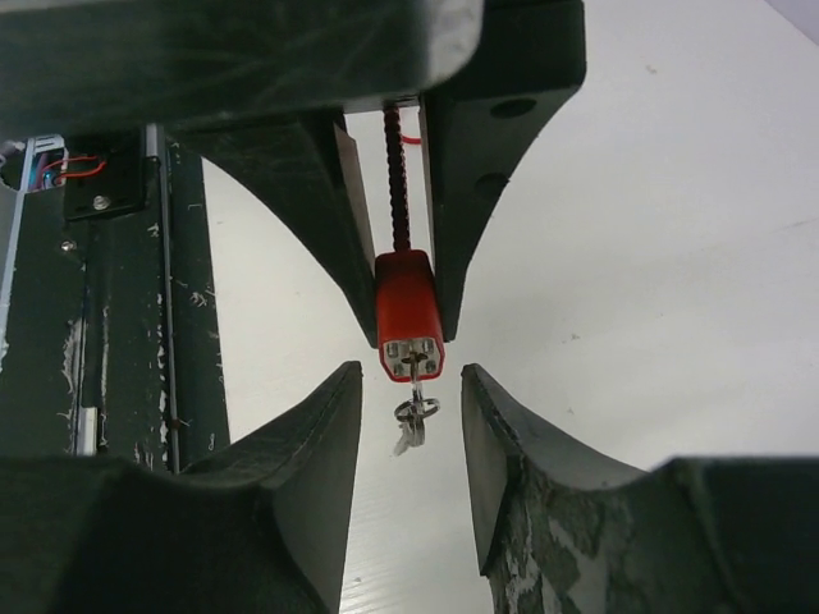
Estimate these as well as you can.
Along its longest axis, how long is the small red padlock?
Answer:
0.034 m.
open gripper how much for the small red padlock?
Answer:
0.018 m.
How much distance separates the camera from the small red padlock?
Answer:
0.142 m.
